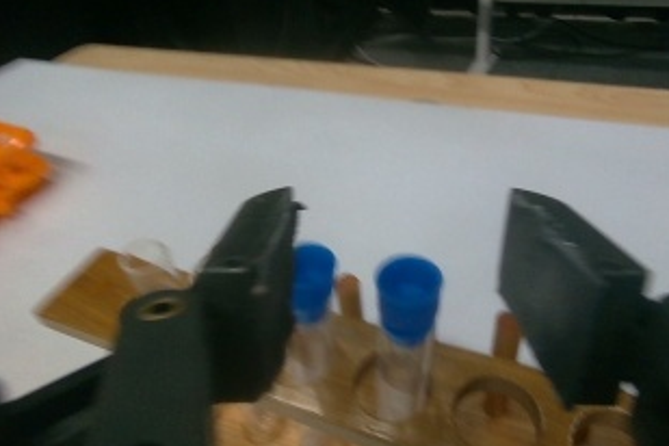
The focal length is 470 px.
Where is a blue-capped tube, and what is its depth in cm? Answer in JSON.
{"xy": [405, 332], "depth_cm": 11.5}
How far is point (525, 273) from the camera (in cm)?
8.8
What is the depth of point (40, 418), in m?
0.061
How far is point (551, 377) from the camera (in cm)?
8.0
